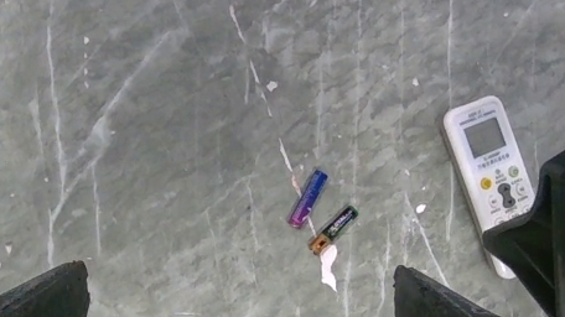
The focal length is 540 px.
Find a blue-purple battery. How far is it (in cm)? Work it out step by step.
Pixel: (314, 187)
Opposite edges: (293, 225), (322, 172)
Span in the image = √((322 - 293)² + (225 - 172)²) = 60 px
Physical span ≈ 4.3 cm
Depth = focal length · physical span / span in the image = 540 · 4.3 / 60 = 38.7 cm
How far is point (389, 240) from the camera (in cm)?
39.3
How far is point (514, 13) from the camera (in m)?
0.422
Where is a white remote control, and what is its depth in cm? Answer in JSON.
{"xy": [482, 141], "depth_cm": 38.6}
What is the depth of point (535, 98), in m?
0.424
